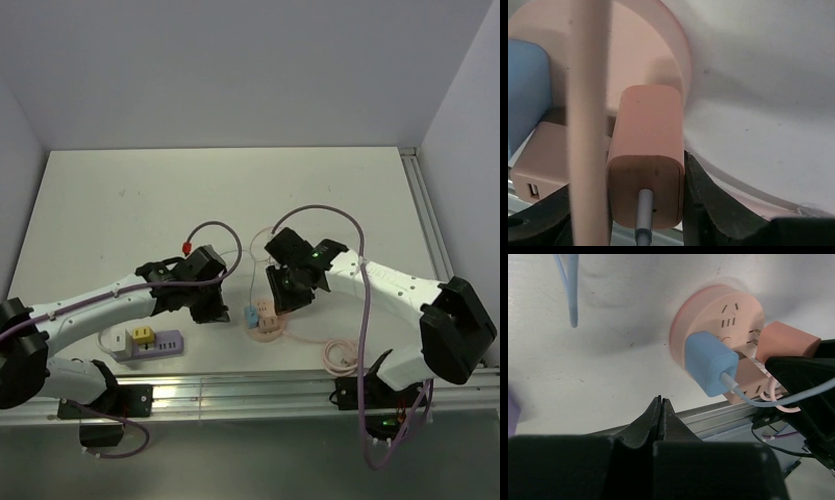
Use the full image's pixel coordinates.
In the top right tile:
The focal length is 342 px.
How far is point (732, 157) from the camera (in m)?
0.218
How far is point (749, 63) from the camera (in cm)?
17.9
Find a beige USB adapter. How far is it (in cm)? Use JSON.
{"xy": [545, 162], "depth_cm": 15.1}
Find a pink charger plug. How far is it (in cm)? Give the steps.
Position in the image: (646, 158)
Edges: (608, 156), (683, 156)
Apparent size = 683 - 608 = 75 px
Physical size ≈ 2.5 cm
Depth = focal length * physical size / apparent size = 342 * 2.5 / 75 = 11.4 cm
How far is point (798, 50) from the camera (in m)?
0.170
